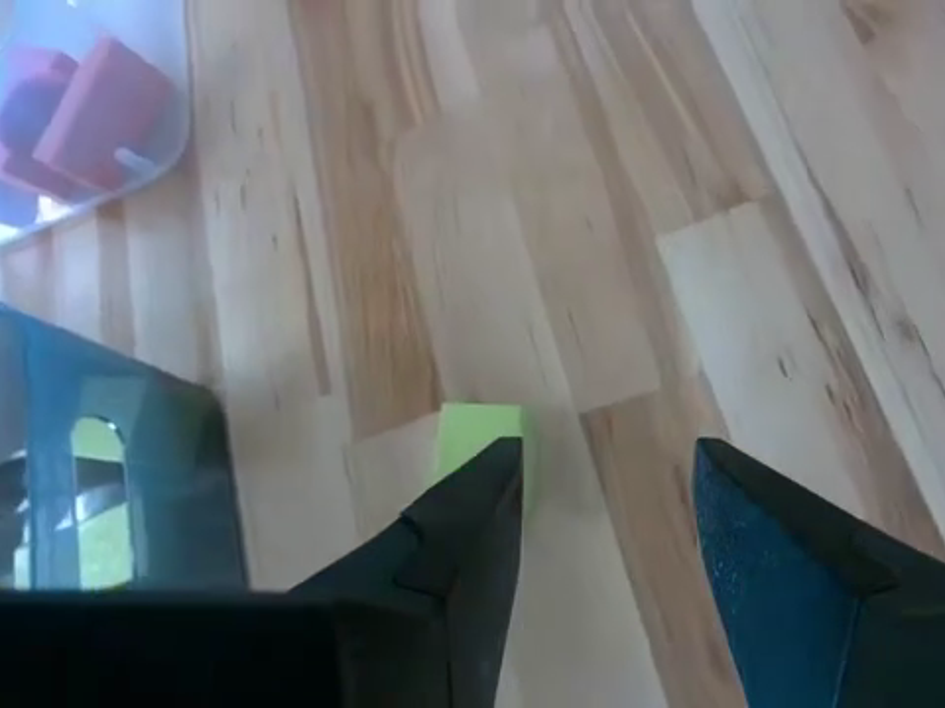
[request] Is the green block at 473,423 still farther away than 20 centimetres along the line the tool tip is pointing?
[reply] No.
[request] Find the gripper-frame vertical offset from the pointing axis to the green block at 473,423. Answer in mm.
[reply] The TCP, moving up or down in the gripper frame to center on the green block at 473,423, needs to go 34 millimetres down.
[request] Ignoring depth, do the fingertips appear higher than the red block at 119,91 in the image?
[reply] No.
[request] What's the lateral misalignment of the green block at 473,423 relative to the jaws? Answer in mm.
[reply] 38 millimetres left to line up with the green block at 473,423.
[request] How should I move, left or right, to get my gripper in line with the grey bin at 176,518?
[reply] It's left for the grey bin at 176,518.
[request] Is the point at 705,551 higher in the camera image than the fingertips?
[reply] No.
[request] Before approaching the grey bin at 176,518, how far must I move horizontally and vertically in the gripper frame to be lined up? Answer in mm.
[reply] In the end effector's frame, pointing the fingers straight at the grey bin at 176,518 calls for a shift of 139 millimetres left and 67 millimetres down.
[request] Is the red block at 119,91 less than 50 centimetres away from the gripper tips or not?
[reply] Yes.
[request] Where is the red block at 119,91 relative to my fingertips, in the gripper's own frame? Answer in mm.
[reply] In the end effector's own frame, reaching the red block at 119,91 takes a move of 202 millimetres left, 72 millimetres up and 200 millimetres forward.
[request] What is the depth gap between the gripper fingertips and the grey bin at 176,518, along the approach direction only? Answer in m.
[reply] About 0.08 metres along the axis.
